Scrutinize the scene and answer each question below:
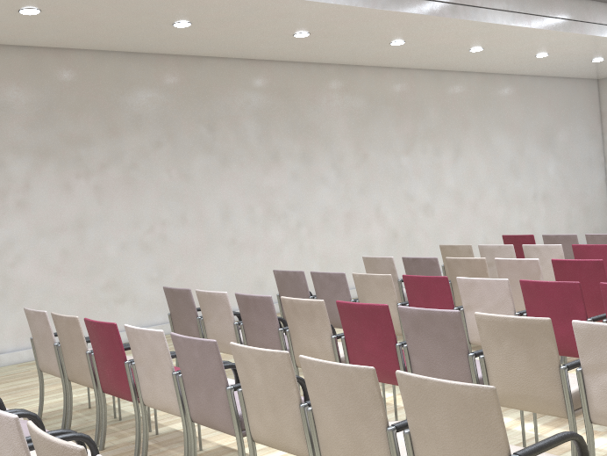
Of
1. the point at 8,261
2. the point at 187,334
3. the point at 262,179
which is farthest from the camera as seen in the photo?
the point at 262,179

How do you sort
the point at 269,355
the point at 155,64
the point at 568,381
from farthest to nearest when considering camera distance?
the point at 155,64, the point at 568,381, the point at 269,355

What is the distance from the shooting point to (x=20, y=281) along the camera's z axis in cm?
848

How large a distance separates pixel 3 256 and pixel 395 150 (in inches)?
254

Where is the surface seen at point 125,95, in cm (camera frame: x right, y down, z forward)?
(-217, -162, 936)

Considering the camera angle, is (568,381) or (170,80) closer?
(568,381)

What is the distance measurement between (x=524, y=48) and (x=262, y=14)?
525 cm

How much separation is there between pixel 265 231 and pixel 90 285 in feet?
8.76

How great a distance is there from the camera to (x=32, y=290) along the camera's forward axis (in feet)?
28.1

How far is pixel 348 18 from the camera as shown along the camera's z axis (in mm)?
8622

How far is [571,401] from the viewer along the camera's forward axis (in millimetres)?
3938

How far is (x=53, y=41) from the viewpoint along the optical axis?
841 centimetres

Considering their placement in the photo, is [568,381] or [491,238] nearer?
[568,381]

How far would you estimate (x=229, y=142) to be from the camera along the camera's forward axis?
10.4 metres

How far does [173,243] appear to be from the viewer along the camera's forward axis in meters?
9.76

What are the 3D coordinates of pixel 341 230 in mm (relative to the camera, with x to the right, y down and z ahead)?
(564, 36, 11650)

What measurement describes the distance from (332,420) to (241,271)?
23.5ft

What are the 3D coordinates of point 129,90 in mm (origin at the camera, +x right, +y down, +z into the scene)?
(-2138, -1680, 9387)

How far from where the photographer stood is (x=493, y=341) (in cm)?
417

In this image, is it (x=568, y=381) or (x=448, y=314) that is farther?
(x=448, y=314)

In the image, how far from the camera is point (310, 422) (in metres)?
3.47

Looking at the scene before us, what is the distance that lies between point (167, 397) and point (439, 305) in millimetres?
2436

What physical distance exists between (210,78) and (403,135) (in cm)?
377
